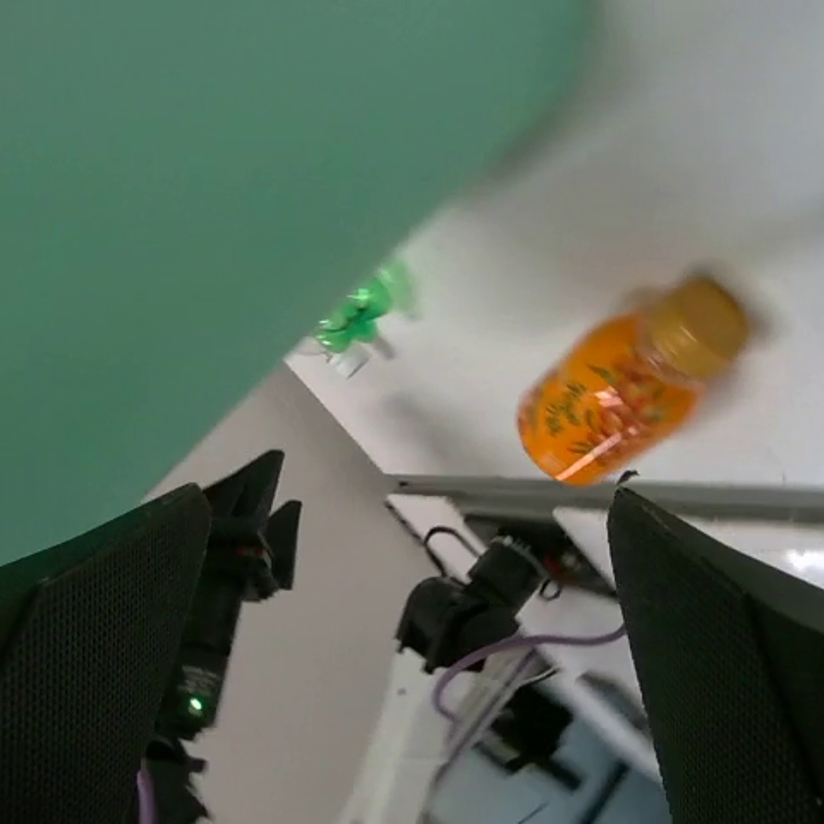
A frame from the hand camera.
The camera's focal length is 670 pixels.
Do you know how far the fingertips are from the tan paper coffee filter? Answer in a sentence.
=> This image doesn't seem to have a tan paper coffee filter in it.
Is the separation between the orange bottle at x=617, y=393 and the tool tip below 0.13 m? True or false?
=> false
